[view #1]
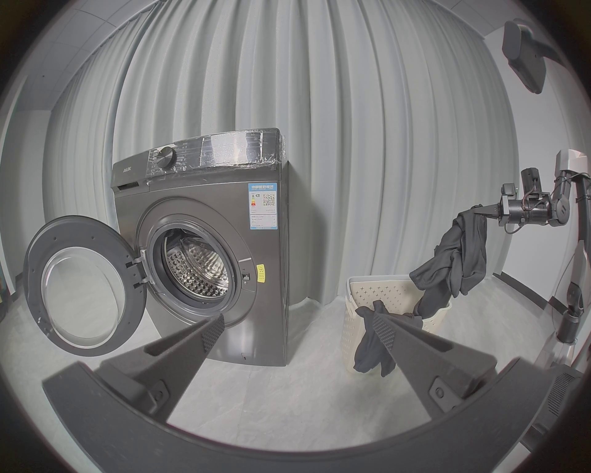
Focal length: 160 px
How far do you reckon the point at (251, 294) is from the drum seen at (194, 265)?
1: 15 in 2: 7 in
1
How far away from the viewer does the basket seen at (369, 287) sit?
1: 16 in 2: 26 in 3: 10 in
2
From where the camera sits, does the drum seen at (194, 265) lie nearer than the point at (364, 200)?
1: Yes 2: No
1
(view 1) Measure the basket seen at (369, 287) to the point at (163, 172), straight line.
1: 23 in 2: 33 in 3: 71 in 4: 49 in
2
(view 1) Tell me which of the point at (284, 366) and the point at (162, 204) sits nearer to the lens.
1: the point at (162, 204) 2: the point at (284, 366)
1
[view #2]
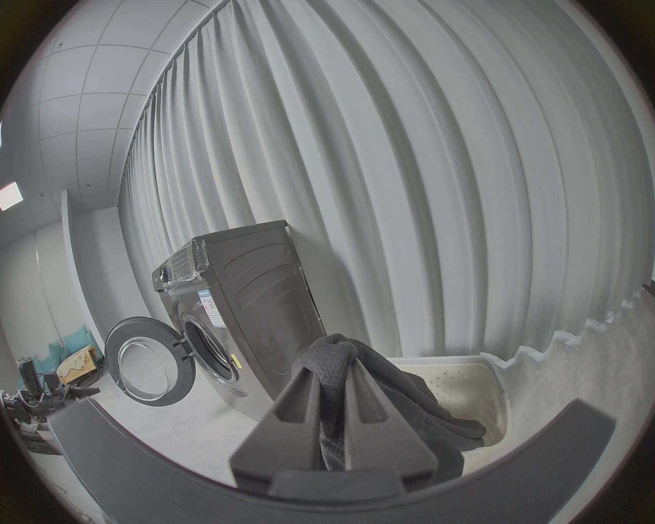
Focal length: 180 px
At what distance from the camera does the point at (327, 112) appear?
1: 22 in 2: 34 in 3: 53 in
1
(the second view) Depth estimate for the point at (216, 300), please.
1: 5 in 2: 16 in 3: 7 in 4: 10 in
2
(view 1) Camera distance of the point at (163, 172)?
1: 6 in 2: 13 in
2
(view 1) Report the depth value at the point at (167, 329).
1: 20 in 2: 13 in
1
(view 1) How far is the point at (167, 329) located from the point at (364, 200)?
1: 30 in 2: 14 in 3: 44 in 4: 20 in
3
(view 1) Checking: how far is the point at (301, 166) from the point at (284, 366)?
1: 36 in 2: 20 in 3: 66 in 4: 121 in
1
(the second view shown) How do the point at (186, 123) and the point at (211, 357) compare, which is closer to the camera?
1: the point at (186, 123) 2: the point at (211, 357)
2
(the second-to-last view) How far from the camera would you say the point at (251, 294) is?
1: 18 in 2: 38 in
1
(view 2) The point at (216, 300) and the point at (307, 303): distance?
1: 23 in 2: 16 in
2
